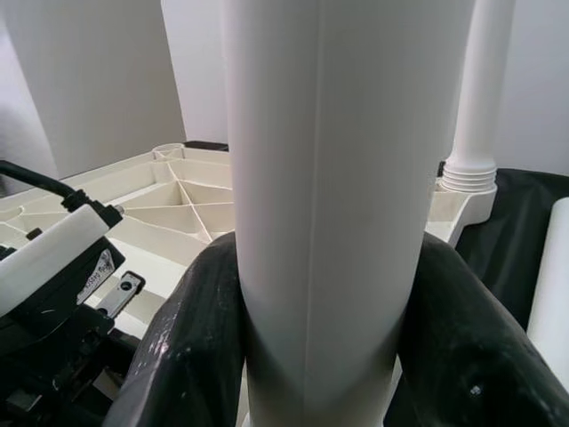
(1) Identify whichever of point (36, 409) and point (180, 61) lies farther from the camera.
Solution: point (180, 61)
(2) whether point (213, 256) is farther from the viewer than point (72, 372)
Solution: no
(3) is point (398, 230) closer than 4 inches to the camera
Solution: yes
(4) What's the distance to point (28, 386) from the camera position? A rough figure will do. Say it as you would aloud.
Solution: five inches
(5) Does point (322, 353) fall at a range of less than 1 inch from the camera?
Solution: no
